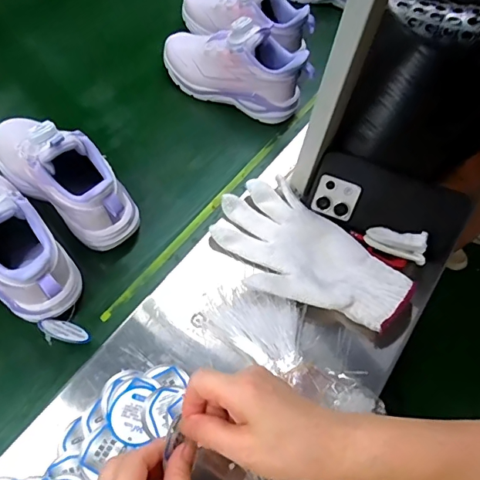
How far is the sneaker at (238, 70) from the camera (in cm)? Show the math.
Edge pixels: (164, 43), (300, 92)
Actual span across the line of sight ≈ 19.5 cm
Span in the image = √((300 - 164)² + (92 - 43)²) = 145 px
Focal length ≈ 440 px
Depth = focal length · actual span / span in the image = 440 · 19.5 / 145 = 59.2 cm
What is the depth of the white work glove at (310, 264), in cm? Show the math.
Edge pixels: (222, 198), (383, 325)
Actual span across the line of sight ≈ 21.7 cm
Span in the image = √((383 - 222)² + (325 - 198)²) = 205 px
Depth = focal length · actual span / span in the image = 440 · 21.7 / 205 = 46.6 cm
